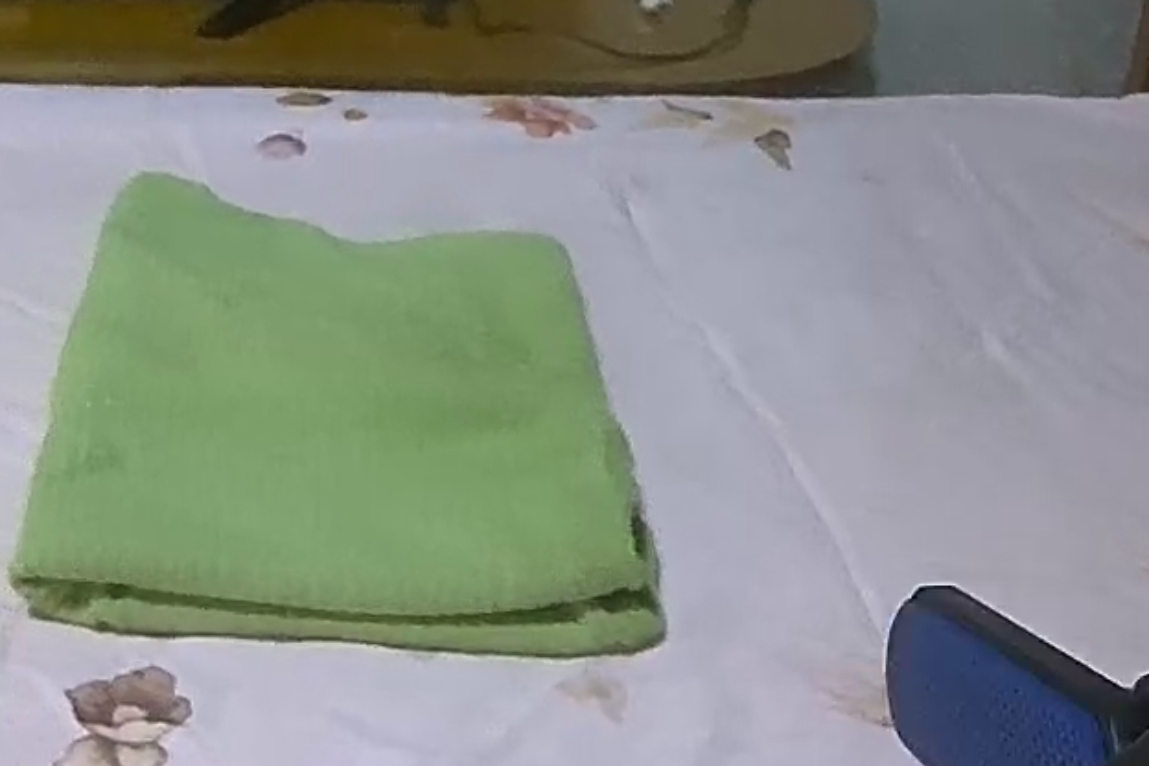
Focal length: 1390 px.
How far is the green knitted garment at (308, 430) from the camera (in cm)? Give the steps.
Real size ≈ 25.3 cm
Opposite edges: (50, 388), (637, 484)
Size in pixels = √((637 − 50)² + (484 − 388)²) = 595 px
Depth = focal length × real size ÷ size in pixels = 1390 × 25.3 ÷ 595 = 59.1 cm
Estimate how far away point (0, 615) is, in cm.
46.1
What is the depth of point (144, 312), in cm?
64.3
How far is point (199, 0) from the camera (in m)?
1.326
